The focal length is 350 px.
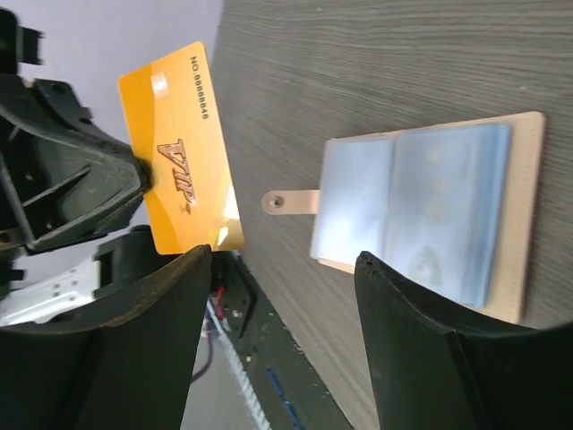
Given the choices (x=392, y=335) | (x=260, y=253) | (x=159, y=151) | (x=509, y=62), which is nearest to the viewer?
(x=392, y=335)

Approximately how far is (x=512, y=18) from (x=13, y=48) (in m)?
0.29

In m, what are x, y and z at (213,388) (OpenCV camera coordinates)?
(-0.106, 0.249, 0.499)

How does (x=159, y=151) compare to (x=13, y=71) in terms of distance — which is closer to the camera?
(x=159, y=151)

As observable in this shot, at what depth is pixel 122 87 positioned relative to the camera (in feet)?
0.52

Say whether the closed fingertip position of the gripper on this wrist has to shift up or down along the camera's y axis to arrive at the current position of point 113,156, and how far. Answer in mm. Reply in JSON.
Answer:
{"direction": "up", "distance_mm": 46}

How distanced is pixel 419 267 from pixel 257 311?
23.4 cm

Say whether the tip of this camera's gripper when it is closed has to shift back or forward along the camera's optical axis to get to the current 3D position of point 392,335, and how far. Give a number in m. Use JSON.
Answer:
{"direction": "back", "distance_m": 0.053}

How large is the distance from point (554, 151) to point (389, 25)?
148 millimetres

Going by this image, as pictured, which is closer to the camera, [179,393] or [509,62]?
[179,393]

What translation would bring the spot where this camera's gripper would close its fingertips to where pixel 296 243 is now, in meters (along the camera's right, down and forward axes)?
(0.011, 0.010, 0.190)

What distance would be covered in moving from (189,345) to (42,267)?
2.152 ft

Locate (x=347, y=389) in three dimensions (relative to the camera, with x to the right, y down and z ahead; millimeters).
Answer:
(46, 135, 269)

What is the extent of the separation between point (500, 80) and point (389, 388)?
169 millimetres

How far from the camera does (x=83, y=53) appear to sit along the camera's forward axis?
1.766 ft

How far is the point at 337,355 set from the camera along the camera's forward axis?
0.28 meters

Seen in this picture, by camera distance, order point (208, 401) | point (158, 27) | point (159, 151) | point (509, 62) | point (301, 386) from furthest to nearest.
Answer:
1. point (158, 27)
2. point (208, 401)
3. point (301, 386)
4. point (509, 62)
5. point (159, 151)

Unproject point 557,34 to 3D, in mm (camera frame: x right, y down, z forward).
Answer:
(126, -84, 163)

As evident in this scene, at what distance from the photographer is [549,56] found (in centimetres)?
16.5

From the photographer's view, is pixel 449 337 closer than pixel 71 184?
Yes

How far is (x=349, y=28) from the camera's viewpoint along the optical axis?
0.947 ft

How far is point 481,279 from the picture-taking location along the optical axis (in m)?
0.18

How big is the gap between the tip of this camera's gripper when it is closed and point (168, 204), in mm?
58

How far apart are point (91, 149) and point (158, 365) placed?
12.5cm

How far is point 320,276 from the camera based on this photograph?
0.31 meters

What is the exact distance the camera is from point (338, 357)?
280 mm

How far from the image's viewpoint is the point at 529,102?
6.73 inches
